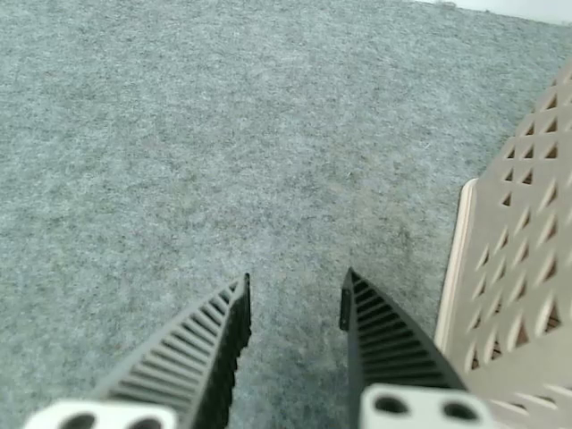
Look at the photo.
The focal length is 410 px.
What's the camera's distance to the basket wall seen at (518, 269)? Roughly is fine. Looks like 13 centimetres.
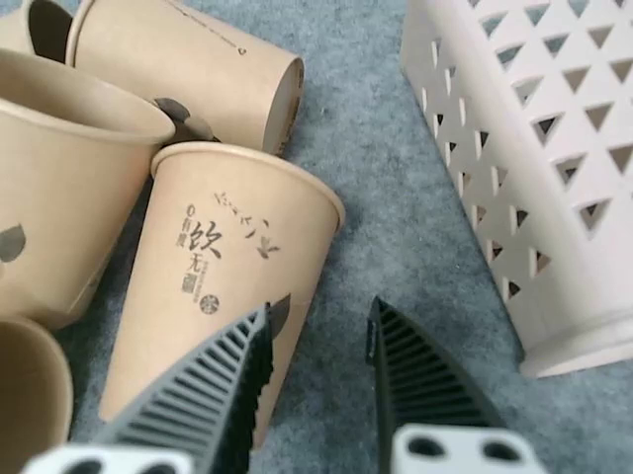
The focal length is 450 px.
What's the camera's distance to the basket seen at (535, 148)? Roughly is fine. Looks like 13 centimetres.
